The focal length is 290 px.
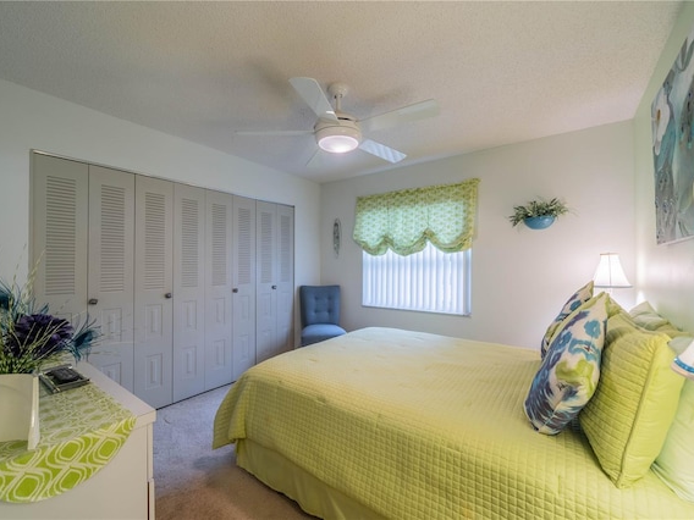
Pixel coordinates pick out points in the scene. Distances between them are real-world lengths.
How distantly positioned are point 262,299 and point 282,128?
1977mm

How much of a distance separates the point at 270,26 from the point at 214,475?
258 cm

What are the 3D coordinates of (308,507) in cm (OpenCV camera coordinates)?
(-20, 128, 152)

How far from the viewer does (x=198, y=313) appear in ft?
9.71

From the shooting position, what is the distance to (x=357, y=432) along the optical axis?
4.41ft

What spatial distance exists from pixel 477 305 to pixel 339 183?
95.5 inches

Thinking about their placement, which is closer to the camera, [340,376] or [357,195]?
[340,376]

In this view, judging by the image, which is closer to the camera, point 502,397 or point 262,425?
point 502,397

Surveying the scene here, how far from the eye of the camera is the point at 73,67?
179 centimetres

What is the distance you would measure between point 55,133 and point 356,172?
2843 mm

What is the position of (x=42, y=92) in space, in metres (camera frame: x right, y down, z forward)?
(-2.15, -1.19, 2.07)

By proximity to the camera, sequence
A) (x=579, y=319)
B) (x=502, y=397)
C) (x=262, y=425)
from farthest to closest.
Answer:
(x=262, y=425), (x=502, y=397), (x=579, y=319)

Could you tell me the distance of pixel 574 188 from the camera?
265 centimetres

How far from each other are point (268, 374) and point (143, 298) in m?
1.58

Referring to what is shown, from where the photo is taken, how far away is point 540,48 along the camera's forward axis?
1.60m

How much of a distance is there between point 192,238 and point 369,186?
2.22 meters

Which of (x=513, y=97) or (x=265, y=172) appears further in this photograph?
(x=265, y=172)

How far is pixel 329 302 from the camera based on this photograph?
4011 millimetres

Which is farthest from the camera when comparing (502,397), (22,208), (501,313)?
(501,313)

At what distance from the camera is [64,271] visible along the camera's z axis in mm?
2187

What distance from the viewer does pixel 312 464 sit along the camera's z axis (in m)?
1.43

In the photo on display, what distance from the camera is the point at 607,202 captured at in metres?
2.52

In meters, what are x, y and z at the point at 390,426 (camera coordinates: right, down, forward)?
(0.19, 0.72, 1.28)
